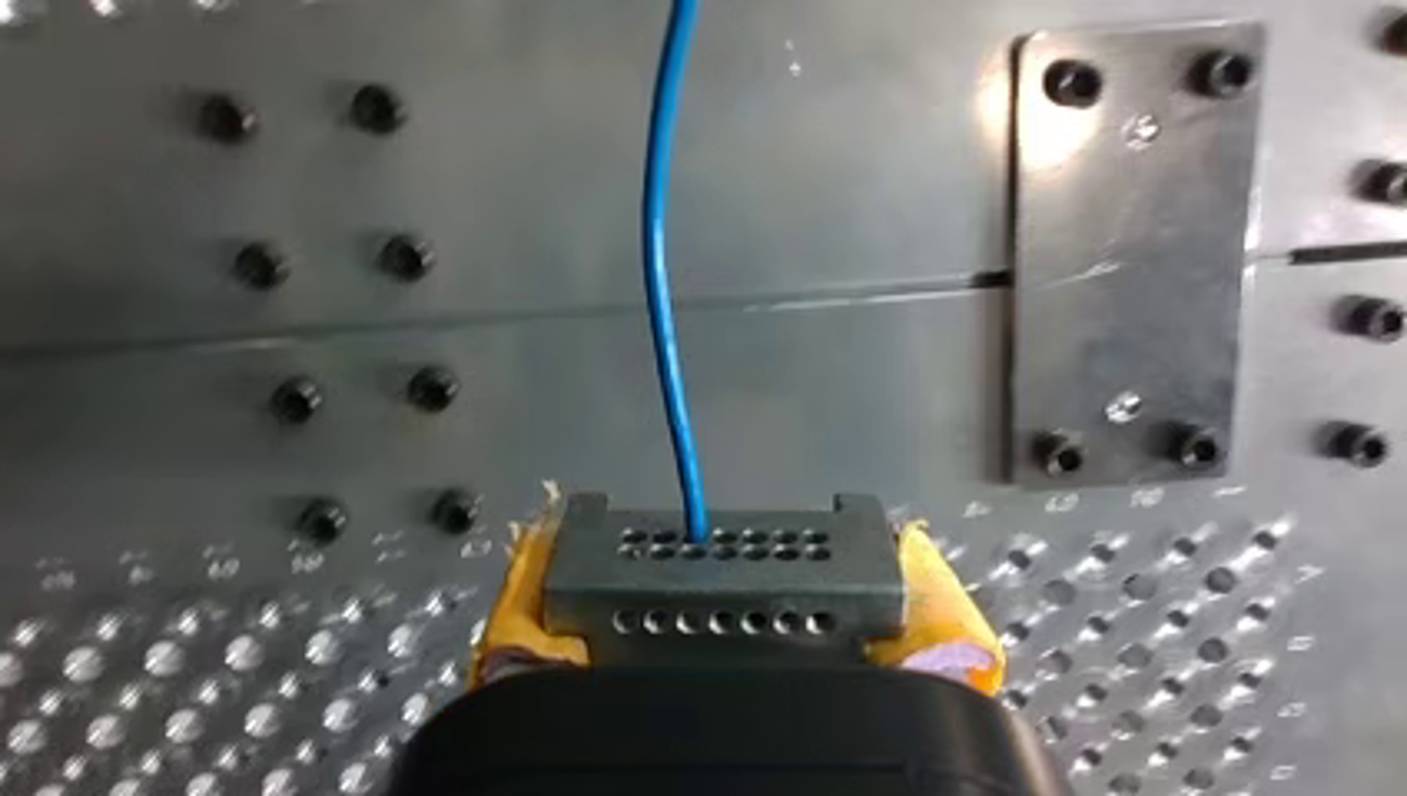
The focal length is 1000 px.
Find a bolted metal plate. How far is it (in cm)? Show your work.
Location: (1126, 250)
Edge pixels: (1010, 249), (1243, 257)
Size in the image = √((1243 − 1010)² + (257 − 249)²) = 233 px
Real size ≈ 5.0 cm
Distance = focal length × real size ÷ size in the image = 1000 × 5.0 ÷ 233 = 21.5 cm
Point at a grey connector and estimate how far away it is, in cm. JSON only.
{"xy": [725, 555], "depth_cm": 12.1}
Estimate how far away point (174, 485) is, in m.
0.23
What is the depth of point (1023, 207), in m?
0.21
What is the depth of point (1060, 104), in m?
0.20
